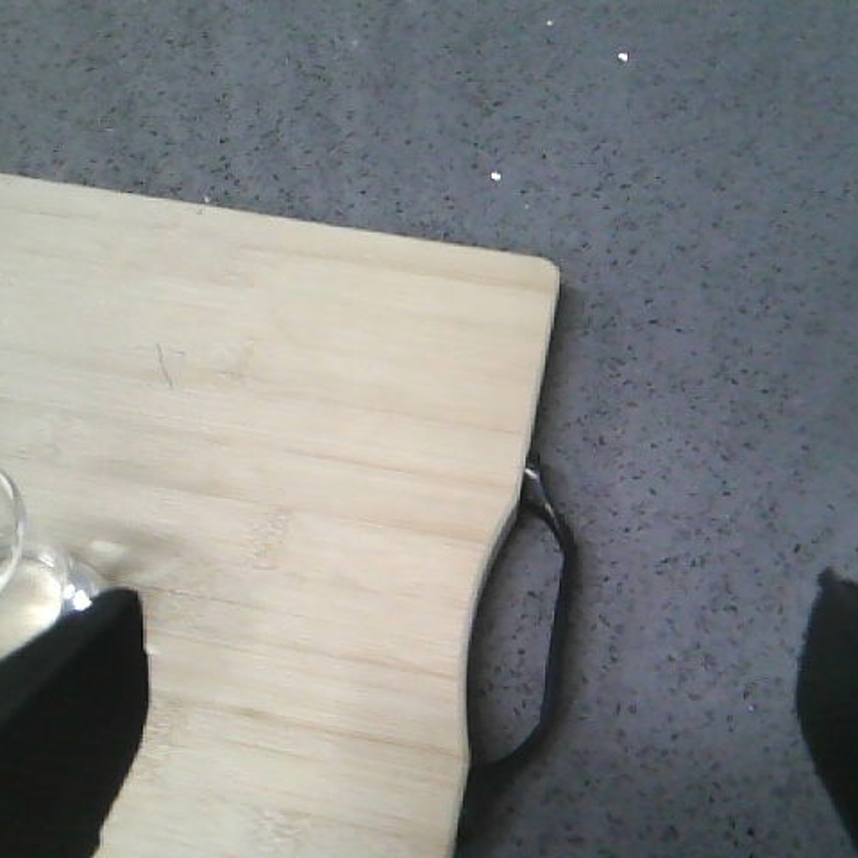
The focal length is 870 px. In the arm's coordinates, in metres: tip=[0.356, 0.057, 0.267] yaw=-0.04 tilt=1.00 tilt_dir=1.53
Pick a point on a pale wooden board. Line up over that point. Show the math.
Pale wooden board: pixel (265, 415)
Spot straight below the gripper: (500, 855)
Offset right in the image ≈ -0.072 m
Offset up in the image ≈ 0.124 m
Image right, in the arm's axes = (cos(yaw), sin(yaw)) = (cos(-0.04), sin(-0.04)) = (0.999, -0.040)
Image up, in the arm's axes = (-sin(yaw), cos(yaw)) = (0.040, 0.999)
Move = offset right × image right + offset up × image up = -0.072 × (0.999, -0.040) + 0.124 × (0.040, 0.999) = (-0.067, 0.127) m
Goal = tip + move = (0.356, 0.057) + (-0.067, 0.127) = (0.289, 0.184) m
Distance to move = √((-0.067)² + 0.127²) = 0.144 m
Lined up already (within 0.02 m)? 0.144 ≥ 0.02, so no
